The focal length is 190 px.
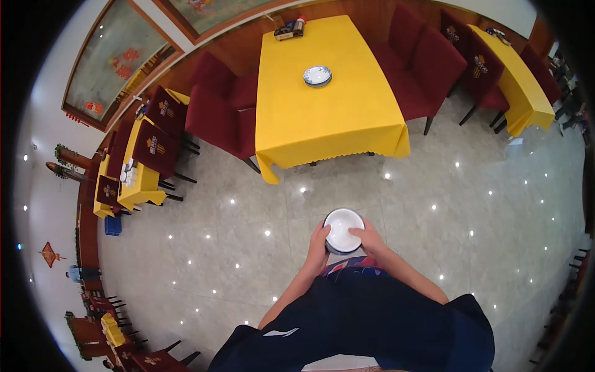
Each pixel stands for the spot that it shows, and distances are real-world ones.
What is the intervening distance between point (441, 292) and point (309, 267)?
1.139ft

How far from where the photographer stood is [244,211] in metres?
1.73

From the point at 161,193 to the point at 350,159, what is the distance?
1.86m

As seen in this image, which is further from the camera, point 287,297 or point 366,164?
point 366,164

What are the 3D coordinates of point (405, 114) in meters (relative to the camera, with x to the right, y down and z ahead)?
(0.594, -0.458, 0.974)

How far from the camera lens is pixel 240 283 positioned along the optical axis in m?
1.59

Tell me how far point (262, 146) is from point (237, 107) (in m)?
0.71

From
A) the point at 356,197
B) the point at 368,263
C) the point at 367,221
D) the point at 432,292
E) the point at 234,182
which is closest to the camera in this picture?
the point at 432,292

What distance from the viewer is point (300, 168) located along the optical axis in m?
1.74

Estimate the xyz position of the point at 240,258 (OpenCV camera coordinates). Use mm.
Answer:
(-631, 636, 1618)

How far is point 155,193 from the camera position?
1.50m

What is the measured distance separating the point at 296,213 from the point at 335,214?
118.4 centimetres

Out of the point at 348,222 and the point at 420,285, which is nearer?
the point at 420,285

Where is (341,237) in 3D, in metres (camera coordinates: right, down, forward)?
(0.093, 0.129, 0.502)

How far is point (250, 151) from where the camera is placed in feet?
4.79

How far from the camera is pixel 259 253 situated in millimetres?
1596

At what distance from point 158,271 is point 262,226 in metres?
1.65

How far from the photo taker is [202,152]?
81.73 inches

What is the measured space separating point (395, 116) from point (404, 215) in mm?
861

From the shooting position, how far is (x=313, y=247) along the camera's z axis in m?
0.46

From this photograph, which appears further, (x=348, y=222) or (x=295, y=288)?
(x=348, y=222)

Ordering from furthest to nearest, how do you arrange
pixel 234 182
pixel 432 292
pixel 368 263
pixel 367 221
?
pixel 234 182 > pixel 368 263 > pixel 367 221 > pixel 432 292

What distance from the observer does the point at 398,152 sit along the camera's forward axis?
1.05m
